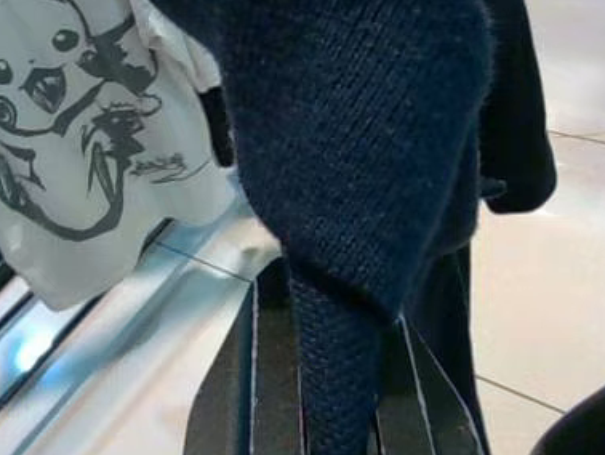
**Is the surface at (381, 103) nearer the camera than the surface at (210, 279), or is it the reverse? Answer in a sentence.**
Comparing the surface at (381, 103) with the surface at (210, 279), the nearer to the camera is the surface at (381, 103).

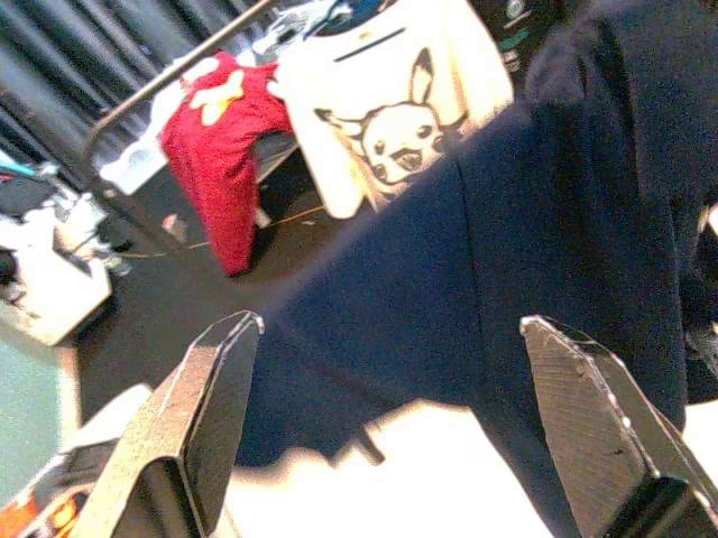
**Is the surface at (395, 464) nearer the camera than the surface at (629, 452), or is it the reverse? Answer in a sentence.**
Comparing the surface at (395, 464) with the surface at (629, 452), the nearer to the camera is the surface at (629, 452).

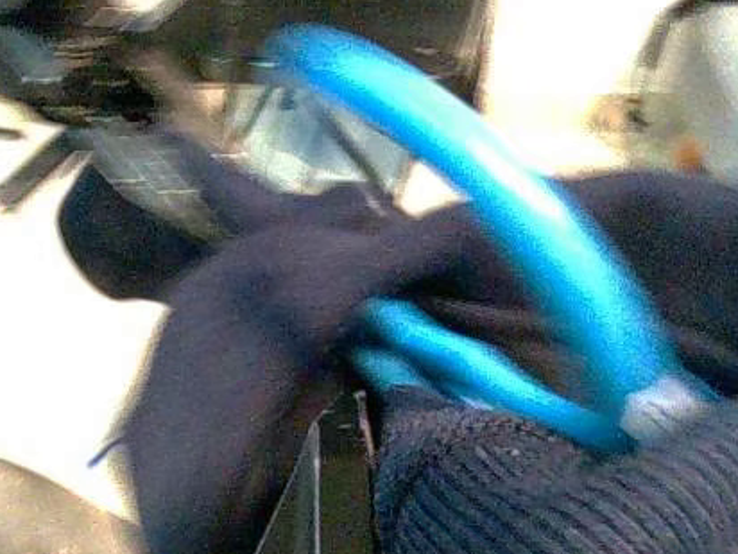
**Is the surface at (330, 477) nearer the camera than the surface at (382, 293), or is it the reverse? Answer in a sentence.**
Comparing the surface at (330, 477) with the surface at (382, 293), the nearer to the camera is the surface at (330, 477).

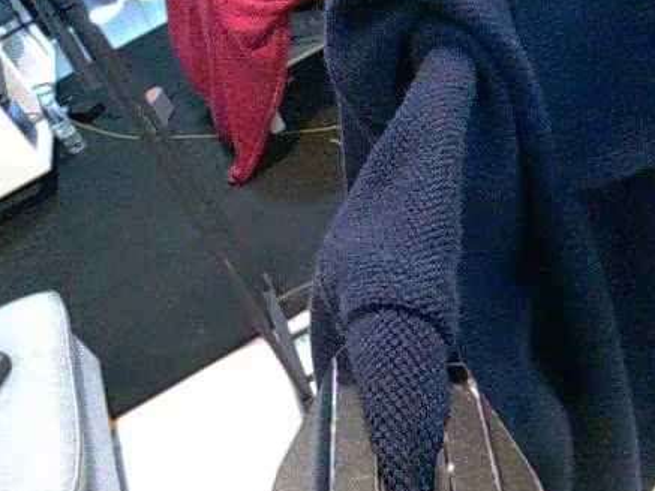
**Is the surface at (379, 165) nearer the camera than the surface at (345, 410), or is it the reverse? Answer in a sentence.**
Comparing the surface at (379, 165) with the surface at (345, 410), the nearer to the camera is the surface at (345, 410).

